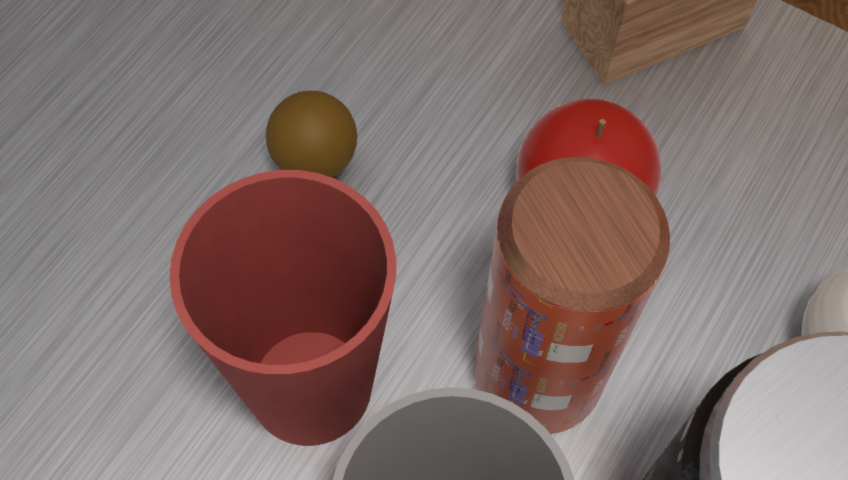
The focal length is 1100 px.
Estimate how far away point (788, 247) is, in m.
0.484
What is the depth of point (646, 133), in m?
0.452
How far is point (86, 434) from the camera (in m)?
0.441
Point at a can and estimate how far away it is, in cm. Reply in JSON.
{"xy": [567, 286], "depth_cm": 32.6}
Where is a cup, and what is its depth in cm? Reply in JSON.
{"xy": [289, 298], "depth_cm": 43.2}
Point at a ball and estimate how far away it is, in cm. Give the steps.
Position in the image: (311, 133)
Opposite edges: (267, 125), (356, 138)
Size in the image = √((356 − 267)² + (138 − 125)²) = 90 px
True size ≈ 3.8 cm
Distance from the camera = focal length × true size ÷ size in the image = 1100 × 3.8 ÷ 90 = 46.4 cm
